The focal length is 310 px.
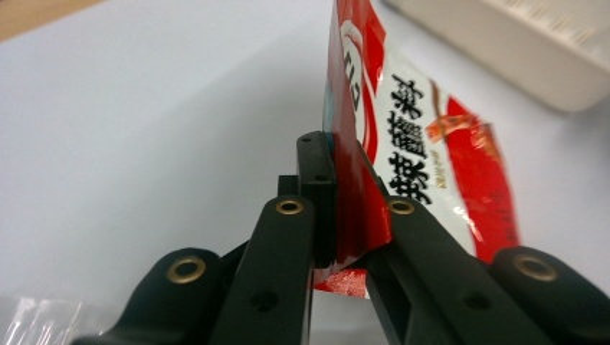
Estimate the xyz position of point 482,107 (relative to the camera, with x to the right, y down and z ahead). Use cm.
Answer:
(14.8, -5.5, 25.9)

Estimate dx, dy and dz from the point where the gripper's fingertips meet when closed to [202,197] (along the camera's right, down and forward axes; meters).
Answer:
(-0.064, 0.019, 0.073)

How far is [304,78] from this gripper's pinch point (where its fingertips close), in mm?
151

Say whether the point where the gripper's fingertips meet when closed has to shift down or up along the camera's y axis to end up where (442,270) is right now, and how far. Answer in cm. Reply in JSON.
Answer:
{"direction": "down", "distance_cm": 2.3}

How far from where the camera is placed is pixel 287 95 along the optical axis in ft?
0.757

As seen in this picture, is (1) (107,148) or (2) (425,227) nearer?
(2) (425,227)

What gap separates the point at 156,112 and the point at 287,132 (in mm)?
87

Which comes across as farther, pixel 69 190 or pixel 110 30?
pixel 110 30

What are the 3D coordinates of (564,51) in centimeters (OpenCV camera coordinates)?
(19.0, -8.9, 22.7)

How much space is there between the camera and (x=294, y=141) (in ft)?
0.695

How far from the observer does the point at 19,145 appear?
17.8 centimetres

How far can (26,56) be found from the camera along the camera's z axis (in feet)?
0.688

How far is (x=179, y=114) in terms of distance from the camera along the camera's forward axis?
0.679ft

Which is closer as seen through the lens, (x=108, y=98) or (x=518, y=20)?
(x=108, y=98)

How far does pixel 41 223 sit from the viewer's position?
160 millimetres

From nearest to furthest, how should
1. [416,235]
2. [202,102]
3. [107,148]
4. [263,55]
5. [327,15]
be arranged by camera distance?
[416,235] → [107,148] → [202,102] → [263,55] → [327,15]

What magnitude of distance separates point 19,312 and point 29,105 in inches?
4.91

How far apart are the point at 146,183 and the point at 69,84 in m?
0.094

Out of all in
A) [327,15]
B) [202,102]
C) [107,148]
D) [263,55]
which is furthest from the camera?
[327,15]

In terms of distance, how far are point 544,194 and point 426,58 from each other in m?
0.146

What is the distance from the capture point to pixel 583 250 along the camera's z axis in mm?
207

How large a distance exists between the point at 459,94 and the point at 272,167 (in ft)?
0.575

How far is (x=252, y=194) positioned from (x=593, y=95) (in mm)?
269

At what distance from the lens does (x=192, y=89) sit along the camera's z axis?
0.219m

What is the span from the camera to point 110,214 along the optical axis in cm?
16.8

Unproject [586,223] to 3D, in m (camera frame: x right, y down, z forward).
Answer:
(0.198, 0.036, 0.218)

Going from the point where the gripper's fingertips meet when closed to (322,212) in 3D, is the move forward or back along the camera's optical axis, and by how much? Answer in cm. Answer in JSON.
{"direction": "back", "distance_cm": 2.0}
